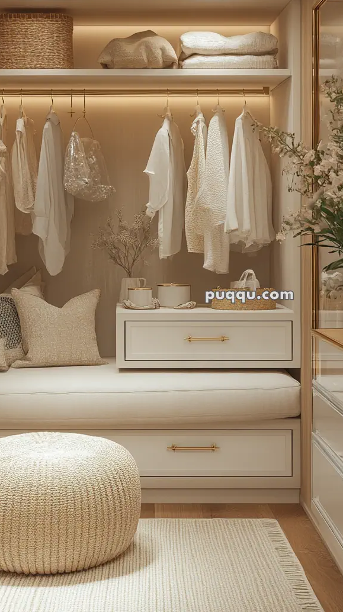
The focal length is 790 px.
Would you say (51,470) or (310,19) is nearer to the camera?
(51,470)

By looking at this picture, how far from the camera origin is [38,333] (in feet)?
12.7

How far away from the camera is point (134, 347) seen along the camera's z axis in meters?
3.81

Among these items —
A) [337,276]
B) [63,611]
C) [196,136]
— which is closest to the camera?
[63,611]

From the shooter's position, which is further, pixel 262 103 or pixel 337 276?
pixel 262 103

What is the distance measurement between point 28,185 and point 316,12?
1643 mm

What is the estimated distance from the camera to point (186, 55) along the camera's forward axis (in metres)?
3.95

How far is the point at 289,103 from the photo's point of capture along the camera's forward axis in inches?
150

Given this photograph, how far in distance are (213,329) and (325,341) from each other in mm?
746

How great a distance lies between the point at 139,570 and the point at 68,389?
36.7 inches

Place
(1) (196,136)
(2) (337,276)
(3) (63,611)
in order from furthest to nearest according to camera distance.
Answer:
(1) (196,136)
(2) (337,276)
(3) (63,611)

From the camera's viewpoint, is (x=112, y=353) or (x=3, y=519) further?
(x=112, y=353)

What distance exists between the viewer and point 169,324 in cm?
380

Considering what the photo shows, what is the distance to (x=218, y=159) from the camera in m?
4.00

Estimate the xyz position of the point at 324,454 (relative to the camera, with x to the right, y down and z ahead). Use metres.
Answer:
(0.61, 0.59, 3.20)

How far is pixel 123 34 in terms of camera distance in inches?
172

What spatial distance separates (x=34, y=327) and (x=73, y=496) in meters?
1.28

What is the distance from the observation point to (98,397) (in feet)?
11.6

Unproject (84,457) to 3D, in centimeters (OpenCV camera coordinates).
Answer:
(-32, 56, 293)

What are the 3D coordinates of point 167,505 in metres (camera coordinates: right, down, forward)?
(-0.02, 0.92, 3.69)

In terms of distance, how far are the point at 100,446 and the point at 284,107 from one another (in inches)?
77.3

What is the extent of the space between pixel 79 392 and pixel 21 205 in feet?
3.61

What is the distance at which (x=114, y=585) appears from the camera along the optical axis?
9.16ft
